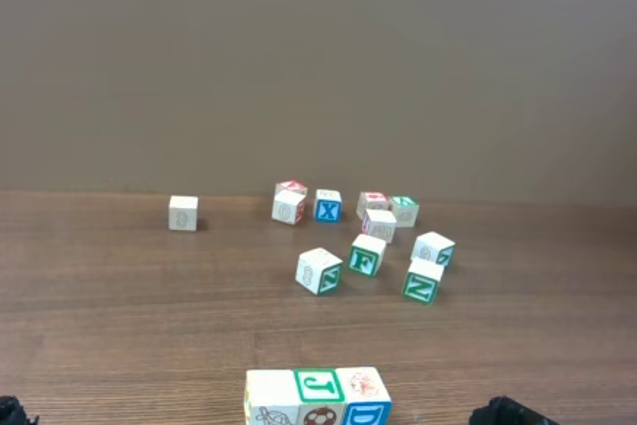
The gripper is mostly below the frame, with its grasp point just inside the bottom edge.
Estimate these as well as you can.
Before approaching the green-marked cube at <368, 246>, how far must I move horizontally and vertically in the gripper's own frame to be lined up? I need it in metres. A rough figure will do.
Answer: right 0.11, then down 0.13
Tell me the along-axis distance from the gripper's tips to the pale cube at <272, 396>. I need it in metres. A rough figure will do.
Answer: 0.16
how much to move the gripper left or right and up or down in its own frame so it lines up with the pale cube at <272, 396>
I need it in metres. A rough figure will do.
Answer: right 0.01, then down 0.14
